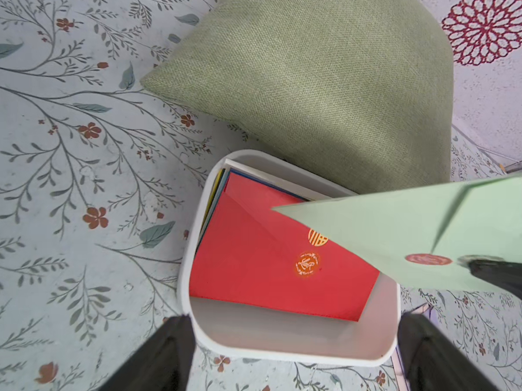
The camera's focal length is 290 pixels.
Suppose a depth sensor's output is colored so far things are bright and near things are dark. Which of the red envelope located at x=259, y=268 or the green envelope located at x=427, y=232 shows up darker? the green envelope
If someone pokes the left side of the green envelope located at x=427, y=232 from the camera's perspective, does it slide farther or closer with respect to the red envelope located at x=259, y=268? farther
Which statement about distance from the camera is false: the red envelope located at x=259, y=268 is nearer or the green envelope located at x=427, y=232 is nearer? the red envelope is nearer
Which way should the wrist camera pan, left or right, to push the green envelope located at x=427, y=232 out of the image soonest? left
